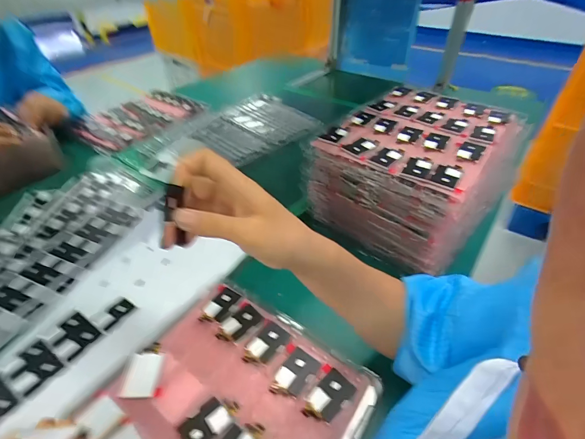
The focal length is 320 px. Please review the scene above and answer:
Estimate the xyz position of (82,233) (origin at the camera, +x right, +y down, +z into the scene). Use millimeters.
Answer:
(-354, 23, 535)

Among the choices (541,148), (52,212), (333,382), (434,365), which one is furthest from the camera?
(541,148)

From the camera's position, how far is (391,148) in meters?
0.478

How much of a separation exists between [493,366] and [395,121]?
17.05 inches

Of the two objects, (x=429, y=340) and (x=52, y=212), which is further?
(x=52, y=212)

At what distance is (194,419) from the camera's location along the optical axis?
0.317 m

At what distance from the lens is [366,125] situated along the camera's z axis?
1.741ft

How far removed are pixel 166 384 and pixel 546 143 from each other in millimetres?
1326

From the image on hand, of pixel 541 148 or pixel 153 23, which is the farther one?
pixel 153 23

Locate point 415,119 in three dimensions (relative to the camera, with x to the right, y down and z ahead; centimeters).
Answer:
(20.7, -16.8, 53.4)

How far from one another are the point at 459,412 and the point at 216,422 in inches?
9.23

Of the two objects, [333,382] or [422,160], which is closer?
[333,382]

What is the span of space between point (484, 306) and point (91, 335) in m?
0.448

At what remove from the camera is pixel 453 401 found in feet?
0.614

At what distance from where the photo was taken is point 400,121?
0.531 meters

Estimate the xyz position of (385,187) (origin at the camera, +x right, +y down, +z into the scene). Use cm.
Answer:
(12.9, -4.4, 44.0)

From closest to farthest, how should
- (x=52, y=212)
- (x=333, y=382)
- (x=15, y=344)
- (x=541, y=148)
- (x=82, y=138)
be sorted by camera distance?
1. (x=333, y=382)
2. (x=15, y=344)
3. (x=52, y=212)
4. (x=82, y=138)
5. (x=541, y=148)

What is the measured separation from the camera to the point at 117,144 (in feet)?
2.508

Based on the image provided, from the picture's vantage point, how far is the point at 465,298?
29.5cm

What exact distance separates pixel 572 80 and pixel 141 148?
4.443ft

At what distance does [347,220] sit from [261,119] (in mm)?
412

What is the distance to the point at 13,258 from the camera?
493 millimetres

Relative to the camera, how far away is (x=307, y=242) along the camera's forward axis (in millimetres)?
266
